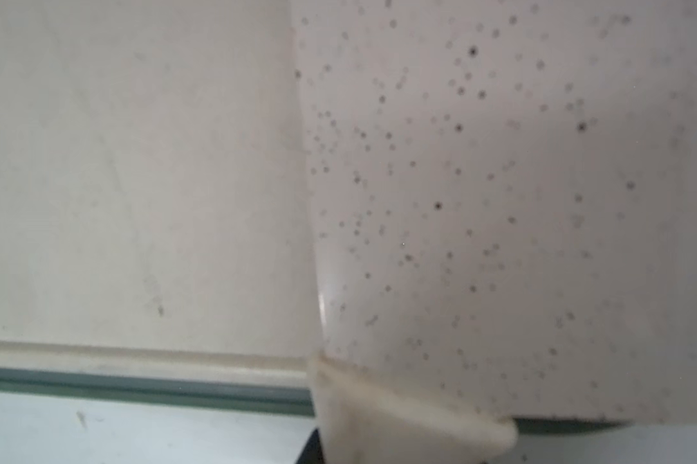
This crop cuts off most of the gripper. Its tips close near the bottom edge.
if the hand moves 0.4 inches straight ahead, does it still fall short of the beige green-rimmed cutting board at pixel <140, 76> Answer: yes
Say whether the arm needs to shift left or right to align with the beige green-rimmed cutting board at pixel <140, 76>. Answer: For the beige green-rimmed cutting board at pixel <140, 76>, it's left.
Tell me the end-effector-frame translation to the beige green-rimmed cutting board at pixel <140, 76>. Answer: In the gripper frame, the offset from the fingertips to the beige green-rimmed cutting board at pixel <140, 76> is 1.8 inches left, 2.8 inches up and 0.8 inches forward.
